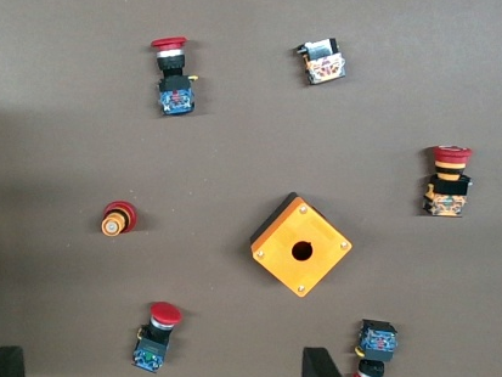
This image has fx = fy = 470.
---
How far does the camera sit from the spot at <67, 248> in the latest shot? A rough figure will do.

approximately 54 cm

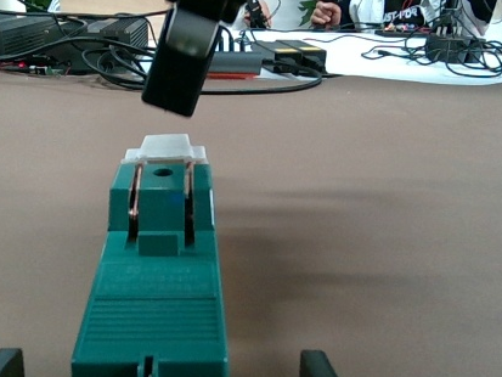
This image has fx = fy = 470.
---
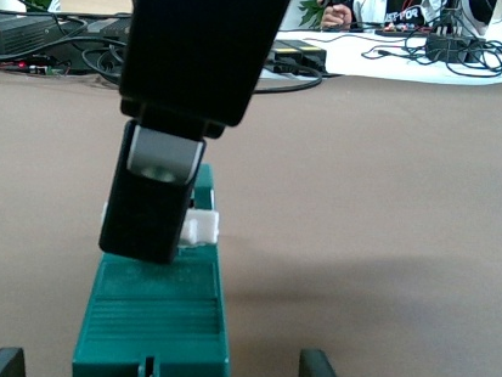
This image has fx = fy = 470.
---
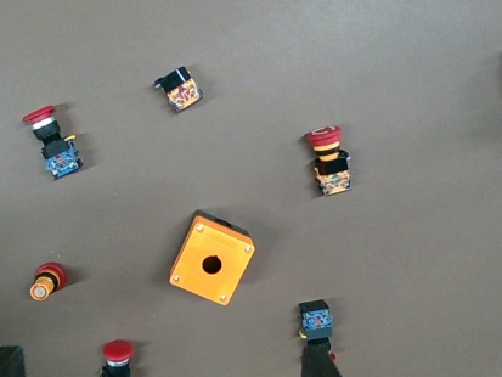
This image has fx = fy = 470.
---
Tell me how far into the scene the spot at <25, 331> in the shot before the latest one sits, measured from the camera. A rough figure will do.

approximately 17 cm

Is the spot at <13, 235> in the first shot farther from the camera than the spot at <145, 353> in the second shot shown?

yes

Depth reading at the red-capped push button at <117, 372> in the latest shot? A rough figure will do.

approximately 58 cm

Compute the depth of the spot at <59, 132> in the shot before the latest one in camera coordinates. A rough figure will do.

approximately 39 cm

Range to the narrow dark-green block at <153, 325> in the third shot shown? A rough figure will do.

approximately 14 cm

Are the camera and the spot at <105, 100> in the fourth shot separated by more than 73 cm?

no

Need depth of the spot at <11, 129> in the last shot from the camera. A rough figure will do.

approximately 53 cm

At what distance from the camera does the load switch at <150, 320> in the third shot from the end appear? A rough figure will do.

approximately 14 cm

